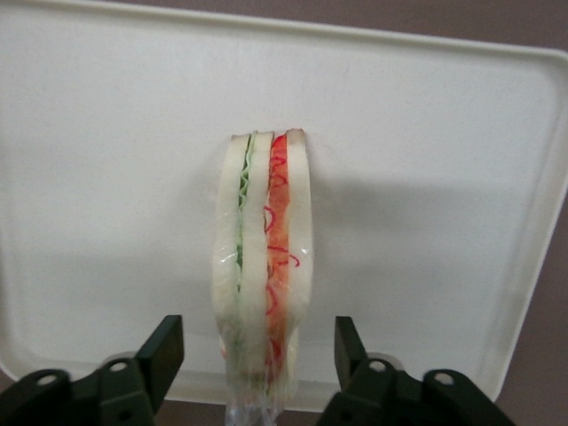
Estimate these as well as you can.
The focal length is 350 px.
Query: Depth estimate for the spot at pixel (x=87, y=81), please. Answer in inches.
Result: Its depth is about 8.2 in.
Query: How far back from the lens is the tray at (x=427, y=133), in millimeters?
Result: About 215 mm from the camera.
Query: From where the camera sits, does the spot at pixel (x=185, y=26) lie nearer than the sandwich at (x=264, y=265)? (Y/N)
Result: N
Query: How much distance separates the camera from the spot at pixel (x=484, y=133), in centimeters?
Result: Roughly 21.5 cm.
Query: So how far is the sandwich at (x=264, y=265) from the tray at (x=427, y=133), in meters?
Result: I get 0.136 m.
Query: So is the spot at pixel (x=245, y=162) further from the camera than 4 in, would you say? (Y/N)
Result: Y
